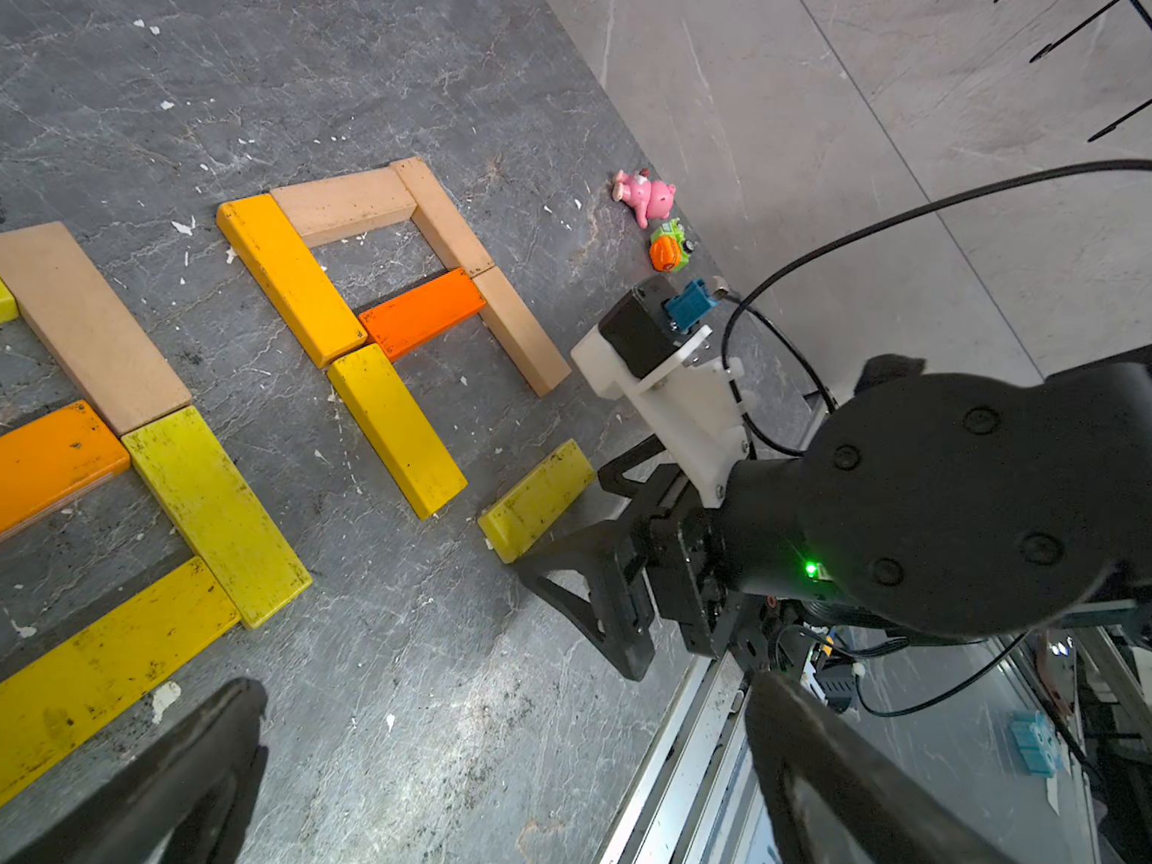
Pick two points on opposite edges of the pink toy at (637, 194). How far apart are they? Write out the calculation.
Actual span ~ 6.4 cm
Edges: (615, 182), (670, 213)
Span in the image = sqrt((670 - 615)**2 + (213 - 182)**2) = 63 px
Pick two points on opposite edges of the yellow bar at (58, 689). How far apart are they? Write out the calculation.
Actual span ~ 2.9 cm
Edges: (37, 659), (92, 735)
Span in the image = sqrt((92 - 37)**2 + (735 - 659)**2) = 94 px
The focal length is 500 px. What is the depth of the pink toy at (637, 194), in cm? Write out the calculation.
Depth = focal length * actual span / span in the image = 500 * 6.4 / 63 = 50.8 cm
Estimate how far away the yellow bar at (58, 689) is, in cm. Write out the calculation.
Depth = focal length * actual span / span in the image = 500 * 2.9 / 94 = 15.4 cm
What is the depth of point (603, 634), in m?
0.224
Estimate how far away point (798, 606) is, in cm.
40.4
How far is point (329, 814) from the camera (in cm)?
20.3
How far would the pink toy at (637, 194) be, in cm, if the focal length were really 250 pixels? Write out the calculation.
Depth = focal length * actual span / span in the image = 250 * 6.4 / 63 = 25.4 cm
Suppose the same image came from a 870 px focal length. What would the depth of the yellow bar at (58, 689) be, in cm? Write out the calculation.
Depth = focal length * actual span / span in the image = 870 * 2.9 / 94 = 26.8 cm
